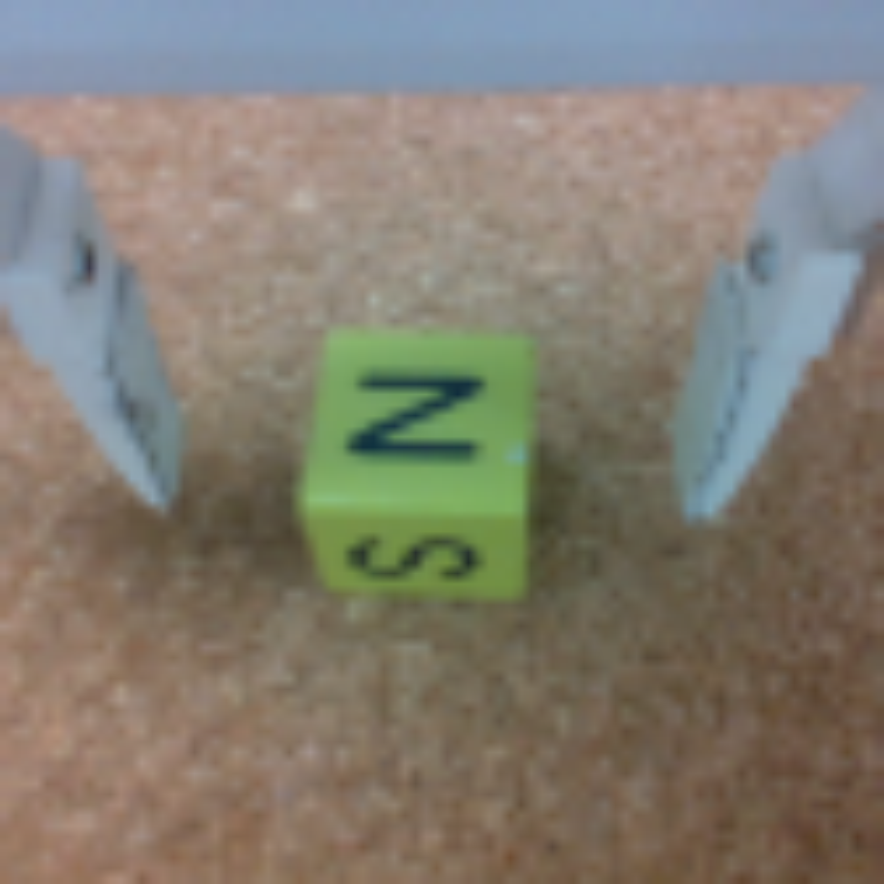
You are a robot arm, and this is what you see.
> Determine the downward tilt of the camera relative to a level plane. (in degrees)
58
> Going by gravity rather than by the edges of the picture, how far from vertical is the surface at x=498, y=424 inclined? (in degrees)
87
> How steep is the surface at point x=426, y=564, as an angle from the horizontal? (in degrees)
90
